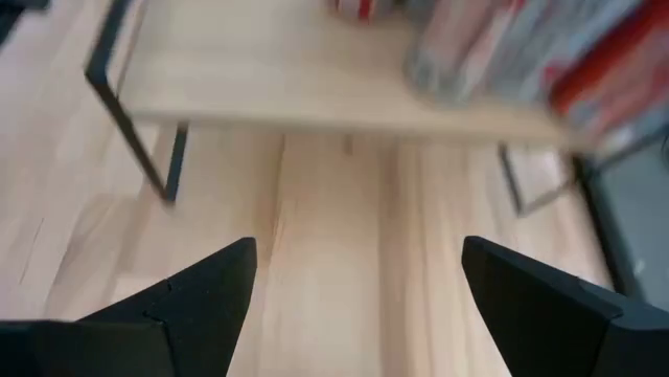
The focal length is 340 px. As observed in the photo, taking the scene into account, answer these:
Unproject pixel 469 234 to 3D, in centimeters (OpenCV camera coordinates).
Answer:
(15.6, 5.0, 38.3)

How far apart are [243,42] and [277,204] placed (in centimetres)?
16.4

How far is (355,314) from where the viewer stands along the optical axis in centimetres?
32.2

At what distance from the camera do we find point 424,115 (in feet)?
0.84

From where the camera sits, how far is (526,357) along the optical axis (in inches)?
3.06

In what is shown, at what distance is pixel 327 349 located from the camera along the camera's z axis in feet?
1.00

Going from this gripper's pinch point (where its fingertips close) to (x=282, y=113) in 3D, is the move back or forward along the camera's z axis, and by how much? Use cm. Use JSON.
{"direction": "forward", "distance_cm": 12.3}

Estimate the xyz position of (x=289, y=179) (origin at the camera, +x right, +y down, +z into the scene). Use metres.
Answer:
(-0.048, -0.011, 0.374)

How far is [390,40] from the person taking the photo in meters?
0.29

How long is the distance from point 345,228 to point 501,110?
7.24 inches

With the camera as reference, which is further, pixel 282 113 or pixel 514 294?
pixel 282 113

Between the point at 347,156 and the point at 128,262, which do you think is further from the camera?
the point at 347,156

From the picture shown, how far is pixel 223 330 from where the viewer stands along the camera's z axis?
0.08 meters

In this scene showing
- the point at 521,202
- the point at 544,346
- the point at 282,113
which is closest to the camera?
the point at 544,346

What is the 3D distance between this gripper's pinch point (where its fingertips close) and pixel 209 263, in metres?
0.05

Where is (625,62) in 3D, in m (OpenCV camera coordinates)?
(0.198, -0.086, 0.225)

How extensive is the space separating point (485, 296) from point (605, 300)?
32 mm

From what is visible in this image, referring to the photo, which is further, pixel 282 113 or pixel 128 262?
pixel 128 262

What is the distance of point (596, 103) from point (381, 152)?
0.21 meters

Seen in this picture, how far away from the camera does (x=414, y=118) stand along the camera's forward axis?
25.3 centimetres

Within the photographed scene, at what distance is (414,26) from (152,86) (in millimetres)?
229

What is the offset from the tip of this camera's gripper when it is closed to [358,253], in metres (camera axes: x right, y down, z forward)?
(0.016, 0.047, 0.240)

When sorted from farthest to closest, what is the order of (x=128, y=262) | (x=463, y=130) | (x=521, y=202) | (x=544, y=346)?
(x=521, y=202), (x=128, y=262), (x=463, y=130), (x=544, y=346)

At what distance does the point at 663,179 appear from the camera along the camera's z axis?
546 mm

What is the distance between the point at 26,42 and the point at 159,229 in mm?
295

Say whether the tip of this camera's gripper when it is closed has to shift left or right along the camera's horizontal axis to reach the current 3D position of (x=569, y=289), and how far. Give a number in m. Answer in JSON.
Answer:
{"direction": "right", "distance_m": 0.038}

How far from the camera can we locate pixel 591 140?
27.7 cm
